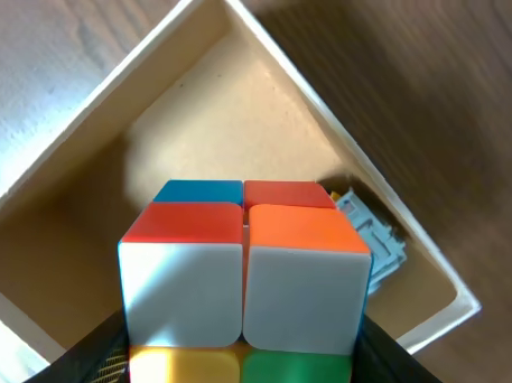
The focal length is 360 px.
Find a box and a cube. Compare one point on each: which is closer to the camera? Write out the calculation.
Box: pixel (204, 111), depth ≈ 24.9 cm
Cube: pixel (308, 253), depth ≈ 7.5 cm
Depths: 7.5 < 24.9
Answer: cube
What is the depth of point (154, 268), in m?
0.076
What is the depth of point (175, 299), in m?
0.079
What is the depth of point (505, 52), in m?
0.229
